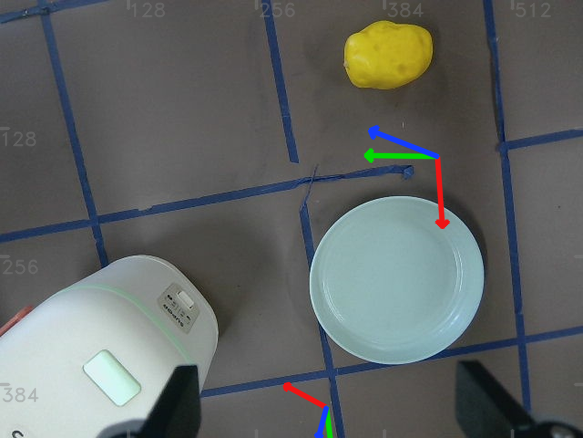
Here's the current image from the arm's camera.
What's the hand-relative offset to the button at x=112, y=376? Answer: left by 15.3 cm; down by 8.3 cm; forward by 16.0 cm
